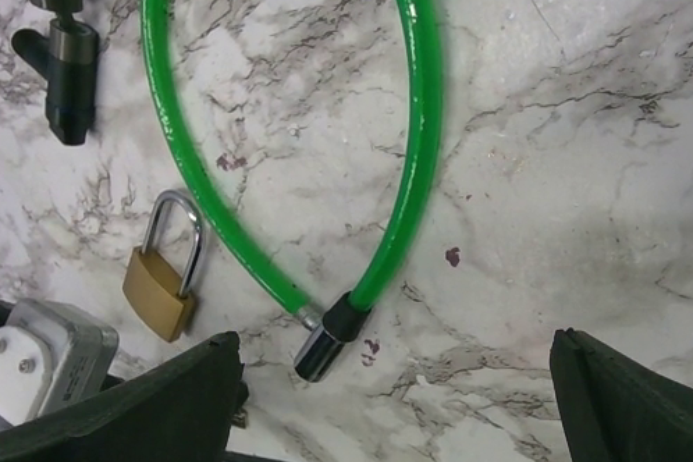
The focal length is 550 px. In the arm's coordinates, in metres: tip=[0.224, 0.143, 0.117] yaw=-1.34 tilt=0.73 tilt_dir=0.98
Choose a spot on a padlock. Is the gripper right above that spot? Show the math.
Padlock: pixel (157, 292)
Going straight down, the gripper lands at: (536, 243)
Error right in the image: about -0.255 m
Error up in the image: about -0.067 m
Image right, in the arm's axes = (cos(yaw), sin(yaw)) = (cos(-1.34), sin(-1.34)) = (0.229, -0.973)
Image up, in the arm's axes = (-sin(yaw), cos(yaw)) = (0.973, 0.229)
Move = error right * image right + error up * image up = -0.255 * (0.229, -0.973) + (-0.067) * (0.973, 0.229) = (-0.124, 0.233) m
Goal = tip + move = (0.224, 0.143) + (-0.124, 0.233) = (0.100, 0.376) m
Distance to move = sqrt((-0.124)^2 + 0.233^2) = 0.264 m
Lined up (within 0.02 m)? 0.264 >= 0.02, so no
